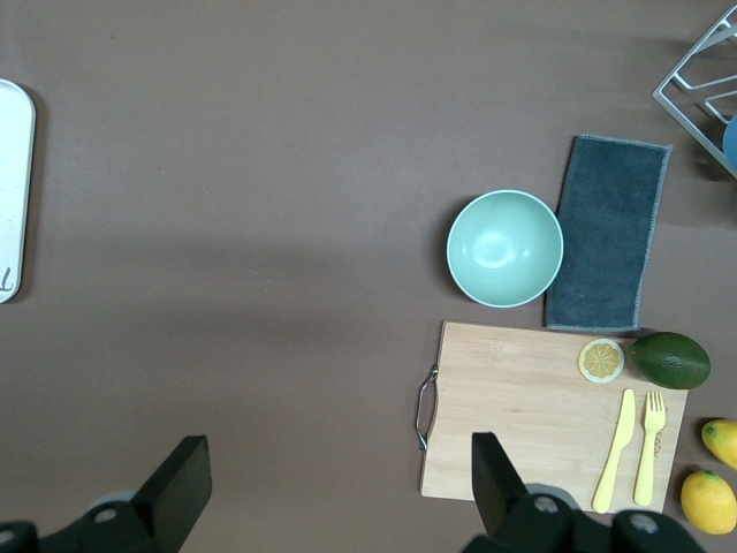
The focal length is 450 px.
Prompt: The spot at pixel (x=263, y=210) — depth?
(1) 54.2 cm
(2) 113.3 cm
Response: 1

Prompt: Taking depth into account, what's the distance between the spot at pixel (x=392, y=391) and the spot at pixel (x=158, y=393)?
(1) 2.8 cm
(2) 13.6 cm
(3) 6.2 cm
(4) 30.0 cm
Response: 4

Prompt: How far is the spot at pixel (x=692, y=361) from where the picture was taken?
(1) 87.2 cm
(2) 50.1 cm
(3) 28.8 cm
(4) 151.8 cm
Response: 2

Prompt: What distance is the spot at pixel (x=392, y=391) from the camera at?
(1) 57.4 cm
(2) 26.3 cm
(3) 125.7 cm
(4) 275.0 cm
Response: 1

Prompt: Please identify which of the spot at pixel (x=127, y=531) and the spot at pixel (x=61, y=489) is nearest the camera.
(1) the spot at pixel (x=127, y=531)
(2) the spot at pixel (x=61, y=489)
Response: 1

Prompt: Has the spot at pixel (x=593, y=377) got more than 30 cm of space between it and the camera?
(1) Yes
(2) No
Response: 1

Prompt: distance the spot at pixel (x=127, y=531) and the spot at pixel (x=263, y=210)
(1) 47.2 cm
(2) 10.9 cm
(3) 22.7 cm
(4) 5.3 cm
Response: 1

